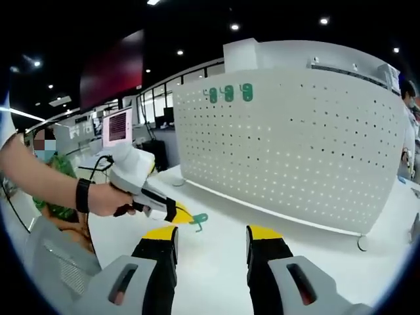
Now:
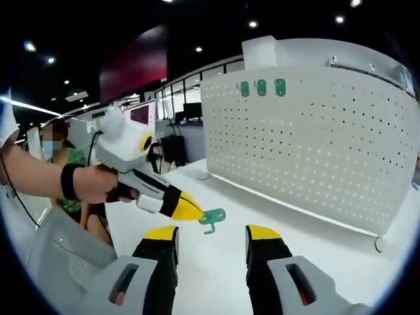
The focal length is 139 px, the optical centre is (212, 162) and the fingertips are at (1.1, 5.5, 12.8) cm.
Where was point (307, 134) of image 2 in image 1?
[283, 138]
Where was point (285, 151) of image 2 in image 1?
[258, 157]
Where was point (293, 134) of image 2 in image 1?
[265, 139]
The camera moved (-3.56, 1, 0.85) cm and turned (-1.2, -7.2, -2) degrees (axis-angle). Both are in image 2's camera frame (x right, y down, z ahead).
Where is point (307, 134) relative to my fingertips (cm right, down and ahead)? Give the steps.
In image 1: (283, 138)
Lens distortion: too large to triangulate
Depth by eye ≈ 25.5 cm
Right of the camera ≈ 21.4 cm
Down from the camera ≈ -6.4 cm
From the fingertips = (right, down, depth) − fingertips = (21.4, -6.4, 25.5) − (1.1, 5.5, 12.8) = (20.3, -11.9, 12.7) cm
Between the fingers? no
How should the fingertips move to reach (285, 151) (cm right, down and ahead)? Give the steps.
In image 1: (258, 157)
Lens distortion: too large to triangulate
Depth by eye ≈ 31.1 cm
Right of the camera ≈ 18.3 cm
Down from the camera ≈ -2.6 cm
From the fingertips = (right, down, depth) − fingertips = (18.3, -2.6, 31.1) − (1.1, 5.5, 12.8) = (17.2, -8.1, 18.3) cm
Between the fingers? no
